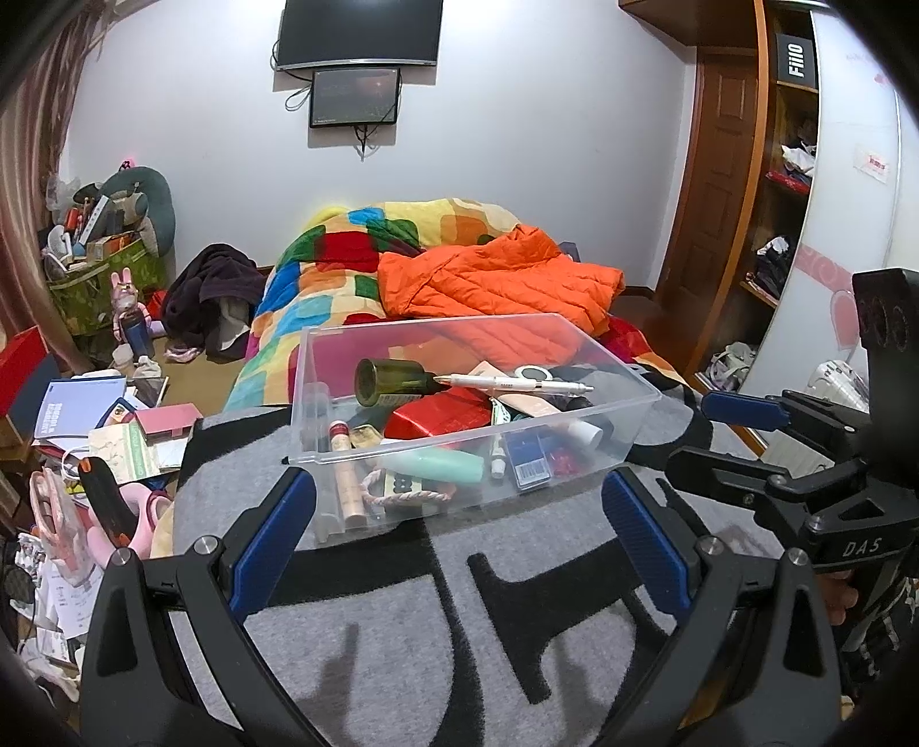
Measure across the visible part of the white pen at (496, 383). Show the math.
Physical size ≈ 14.5 cm
Opposite edges: (434, 380), (593, 388)
Size in the image = √((593 - 434)² + (388 - 380)²) = 159 px
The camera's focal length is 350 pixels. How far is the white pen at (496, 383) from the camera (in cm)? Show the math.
Depth = focal length · physical size / size in the image = 350 · 14.5 / 159 = 31.9 cm
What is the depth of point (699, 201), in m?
1.715
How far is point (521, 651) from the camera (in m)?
0.143
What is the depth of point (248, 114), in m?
1.080
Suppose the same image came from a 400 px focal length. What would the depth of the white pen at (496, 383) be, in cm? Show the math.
Depth = focal length · physical size / size in the image = 400 · 14.5 / 159 = 36.5 cm
